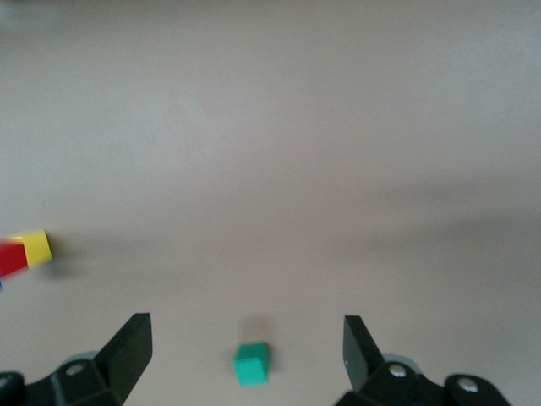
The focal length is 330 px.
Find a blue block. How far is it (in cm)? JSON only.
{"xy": [252, 359], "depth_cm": 53.0}
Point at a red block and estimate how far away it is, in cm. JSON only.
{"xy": [12, 253], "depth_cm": 52.3}
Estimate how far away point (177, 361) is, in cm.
61.2
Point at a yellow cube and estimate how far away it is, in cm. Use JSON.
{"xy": [35, 241], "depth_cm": 56.7}
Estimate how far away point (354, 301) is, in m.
0.549
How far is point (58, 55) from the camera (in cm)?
52.4
